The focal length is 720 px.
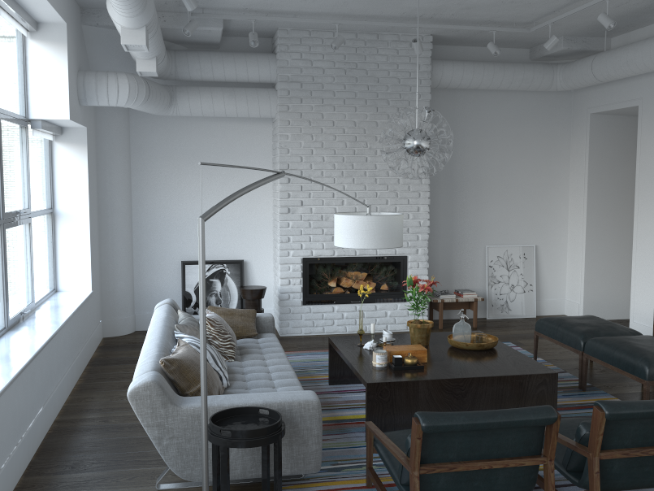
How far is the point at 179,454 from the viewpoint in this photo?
144 inches

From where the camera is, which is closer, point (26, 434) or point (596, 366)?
point (26, 434)

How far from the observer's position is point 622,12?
262 inches

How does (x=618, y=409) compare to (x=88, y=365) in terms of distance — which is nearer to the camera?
(x=618, y=409)

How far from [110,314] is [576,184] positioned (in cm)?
557

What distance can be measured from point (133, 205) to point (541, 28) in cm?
460

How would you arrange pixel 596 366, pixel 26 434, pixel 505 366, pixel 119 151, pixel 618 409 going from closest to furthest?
pixel 618 409
pixel 26 434
pixel 505 366
pixel 596 366
pixel 119 151

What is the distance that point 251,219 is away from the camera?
8.14 m

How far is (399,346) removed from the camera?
510cm

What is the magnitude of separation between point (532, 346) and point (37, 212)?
4838 millimetres

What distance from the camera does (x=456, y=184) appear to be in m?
8.52

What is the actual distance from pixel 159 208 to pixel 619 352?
16.3 ft

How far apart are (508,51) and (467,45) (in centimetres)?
53

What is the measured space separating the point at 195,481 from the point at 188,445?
0.20 meters

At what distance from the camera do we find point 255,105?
298 inches

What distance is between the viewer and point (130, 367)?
648 centimetres

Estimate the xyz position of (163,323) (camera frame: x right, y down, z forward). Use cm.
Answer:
(-114, 54, 504)

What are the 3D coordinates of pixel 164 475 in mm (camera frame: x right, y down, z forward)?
(-879, 1242, 3913)

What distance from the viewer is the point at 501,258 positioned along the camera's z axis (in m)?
8.67

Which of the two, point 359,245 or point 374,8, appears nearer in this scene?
point 359,245

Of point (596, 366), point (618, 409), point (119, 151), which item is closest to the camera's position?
point (618, 409)

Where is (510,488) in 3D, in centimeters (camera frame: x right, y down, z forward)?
(83, 109, 322)

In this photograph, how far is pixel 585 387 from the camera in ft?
18.6
